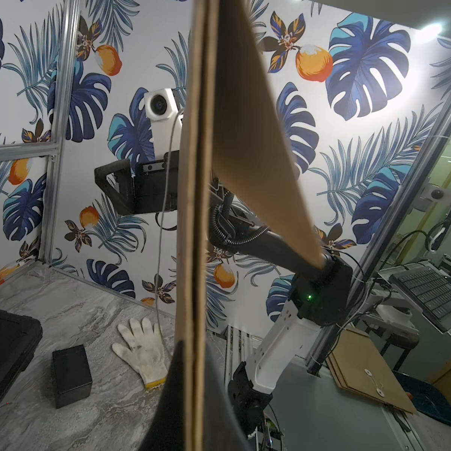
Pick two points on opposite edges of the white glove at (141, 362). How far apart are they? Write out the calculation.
Actual span ≈ 20.5 cm
Edges: (131, 318), (147, 388)
Apparent span = √((147 - 131)² + (388 - 318)²) = 72 px
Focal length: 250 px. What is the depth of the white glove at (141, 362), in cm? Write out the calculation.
Depth = focal length · actual span / apparent span = 250 · 20.5 / 72 = 71.2 cm
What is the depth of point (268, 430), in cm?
59.7
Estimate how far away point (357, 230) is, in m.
0.724
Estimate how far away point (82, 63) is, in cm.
76.4
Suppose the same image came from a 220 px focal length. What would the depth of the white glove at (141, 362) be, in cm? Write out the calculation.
Depth = focal length · actual span / apparent span = 220 · 20.5 / 72 = 62.6 cm
